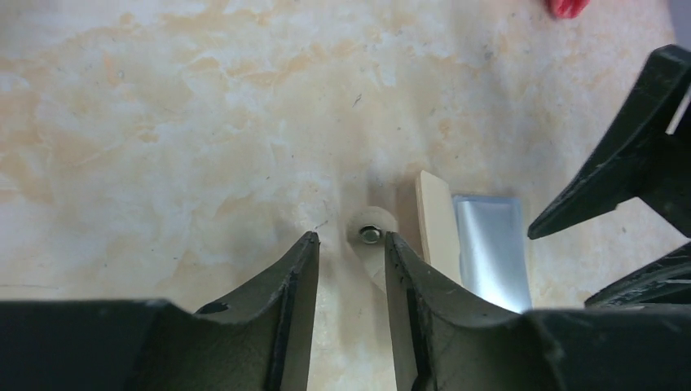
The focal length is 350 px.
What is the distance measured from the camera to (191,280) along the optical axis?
0.512 feet

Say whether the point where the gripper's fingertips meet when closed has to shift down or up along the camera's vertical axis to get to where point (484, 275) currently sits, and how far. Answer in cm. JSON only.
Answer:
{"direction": "down", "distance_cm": 3.6}

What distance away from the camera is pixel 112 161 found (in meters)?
0.15

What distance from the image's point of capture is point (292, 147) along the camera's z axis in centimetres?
18.8

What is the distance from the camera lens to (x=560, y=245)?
0.990 ft

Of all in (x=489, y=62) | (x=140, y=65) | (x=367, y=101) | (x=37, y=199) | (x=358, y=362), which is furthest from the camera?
(x=489, y=62)

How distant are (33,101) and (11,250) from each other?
57 mm

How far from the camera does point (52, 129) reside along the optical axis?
0.14 metres

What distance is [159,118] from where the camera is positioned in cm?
15.7

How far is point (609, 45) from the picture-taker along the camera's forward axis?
40.2 centimetres

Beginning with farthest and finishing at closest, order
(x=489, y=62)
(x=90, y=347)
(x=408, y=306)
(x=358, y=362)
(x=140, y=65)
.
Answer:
(x=489, y=62)
(x=358, y=362)
(x=140, y=65)
(x=408, y=306)
(x=90, y=347)

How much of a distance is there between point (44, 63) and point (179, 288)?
0.347ft

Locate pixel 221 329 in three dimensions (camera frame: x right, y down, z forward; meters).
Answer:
(-0.014, 0.015, 0.038)

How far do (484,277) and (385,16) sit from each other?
18.9 cm

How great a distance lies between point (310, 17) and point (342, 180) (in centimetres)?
9.7

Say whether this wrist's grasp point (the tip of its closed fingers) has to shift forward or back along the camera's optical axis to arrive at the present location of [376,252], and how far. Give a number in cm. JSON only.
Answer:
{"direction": "forward", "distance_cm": 4.5}

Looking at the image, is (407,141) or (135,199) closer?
(135,199)

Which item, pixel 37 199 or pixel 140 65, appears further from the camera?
pixel 140 65

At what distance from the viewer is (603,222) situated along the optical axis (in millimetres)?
344

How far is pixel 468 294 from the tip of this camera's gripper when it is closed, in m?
0.07

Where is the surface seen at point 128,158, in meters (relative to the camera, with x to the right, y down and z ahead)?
(-0.095, -0.016, 0.149)

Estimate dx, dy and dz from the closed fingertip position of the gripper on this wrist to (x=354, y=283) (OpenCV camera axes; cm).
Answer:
(0.2, 3.0, 4.8)

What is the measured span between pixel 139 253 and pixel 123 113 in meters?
0.06

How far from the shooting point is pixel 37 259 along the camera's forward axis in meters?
0.13

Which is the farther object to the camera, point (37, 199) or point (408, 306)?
point (37, 199)

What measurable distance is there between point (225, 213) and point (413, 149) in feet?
0.41

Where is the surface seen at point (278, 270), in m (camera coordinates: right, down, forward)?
(-0.021, 0.021, 0.101)
